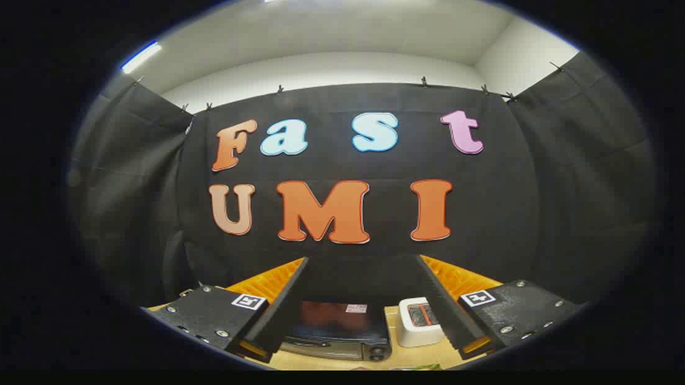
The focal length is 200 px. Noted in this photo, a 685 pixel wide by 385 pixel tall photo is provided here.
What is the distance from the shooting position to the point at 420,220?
692 mm

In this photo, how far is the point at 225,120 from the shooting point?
868mm

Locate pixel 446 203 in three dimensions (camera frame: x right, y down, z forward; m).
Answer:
(0.389, 0.049, 0.689)

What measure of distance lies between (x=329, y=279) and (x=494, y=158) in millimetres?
904

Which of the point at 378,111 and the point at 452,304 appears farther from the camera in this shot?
the point at 378,111

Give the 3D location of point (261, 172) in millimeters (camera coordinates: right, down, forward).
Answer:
(-338, -93, 797)

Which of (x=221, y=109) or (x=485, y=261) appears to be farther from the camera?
(x=221, y=109)

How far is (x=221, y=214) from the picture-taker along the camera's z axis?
2.653 feet

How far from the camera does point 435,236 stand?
26.70 inches

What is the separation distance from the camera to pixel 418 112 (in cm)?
75.1

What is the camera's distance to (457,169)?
0.704m

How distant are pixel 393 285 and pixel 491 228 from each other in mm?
484

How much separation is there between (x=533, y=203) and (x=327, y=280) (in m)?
1.029

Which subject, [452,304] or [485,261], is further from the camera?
[485,261]

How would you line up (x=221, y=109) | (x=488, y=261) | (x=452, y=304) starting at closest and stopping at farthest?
(x=452, y=304), (x=488, y=261), (x=221, y=109)

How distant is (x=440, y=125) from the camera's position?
28.97 inches

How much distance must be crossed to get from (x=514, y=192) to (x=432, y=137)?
48.7 cm

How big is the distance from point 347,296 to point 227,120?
3.581 feet

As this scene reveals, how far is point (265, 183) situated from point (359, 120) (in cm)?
48.0

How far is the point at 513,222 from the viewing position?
65.0 cm

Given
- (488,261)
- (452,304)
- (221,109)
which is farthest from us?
(221,109)

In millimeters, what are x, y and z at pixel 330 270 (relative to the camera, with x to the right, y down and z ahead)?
(-51, 335, 710)

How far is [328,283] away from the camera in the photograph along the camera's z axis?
70.5 centimetres
